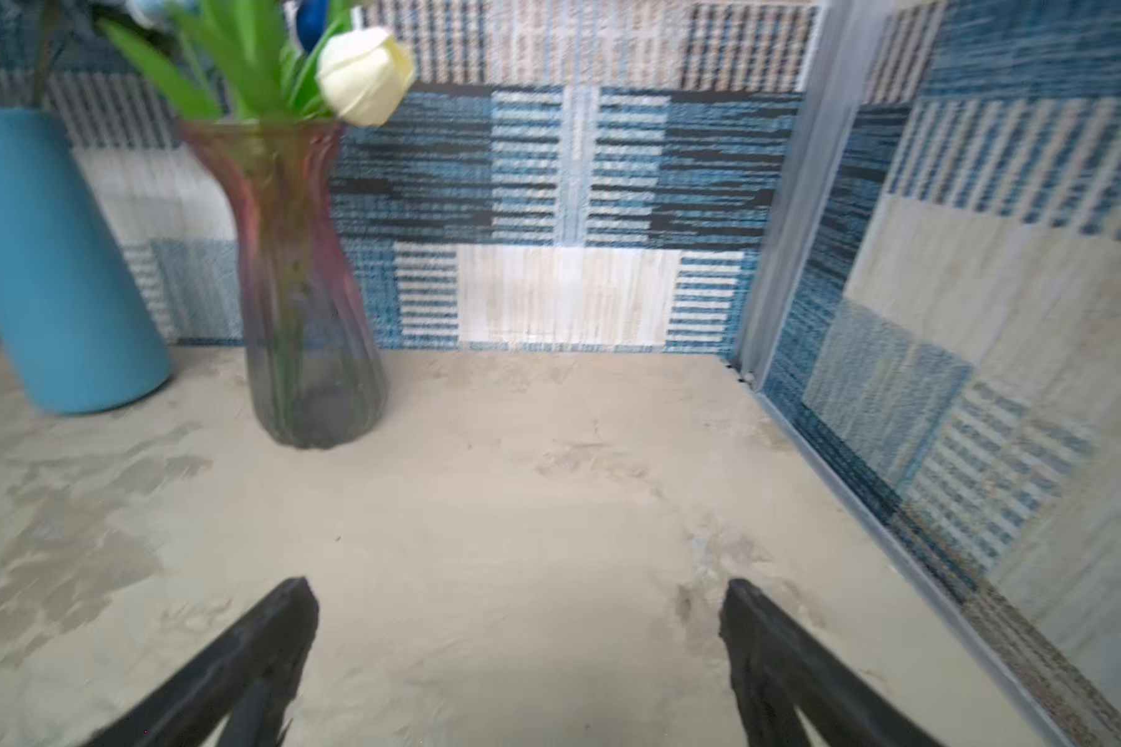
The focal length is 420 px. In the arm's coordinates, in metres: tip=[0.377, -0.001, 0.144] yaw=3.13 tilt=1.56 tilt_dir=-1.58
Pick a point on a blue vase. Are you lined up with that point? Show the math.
Blue vase: at (38, 253)
Spot straight below the gripper: below the image
Error right in the image ~ -0.347 m
Error up in the image ~ 0.251 m
Image right, in the arm's axes = (cos(yaw), sin(yaw)) = (cos(3.13), sin(3.13)) = (-1.000, 0.012)
Image up, in the arm's axes = (-sin(yaw), cos(yaw)) = (-0.012, -1.000)
Move = error right * image right + error up * image up = -0.347 * (-1.000, 0.012) + 0.251 * (-0.012, -1.000) = (0.344, -0.255) m
Goal = tip + move = (0.377, -0.001) + (0.344, -0.255) = (0.721, -0.256) m
Distance to move = sqrt(0.344**2 + (-0.255)**2) = 0.428 m
Lined up (within 0.02 m)? 0.428 >= 0.02, so no
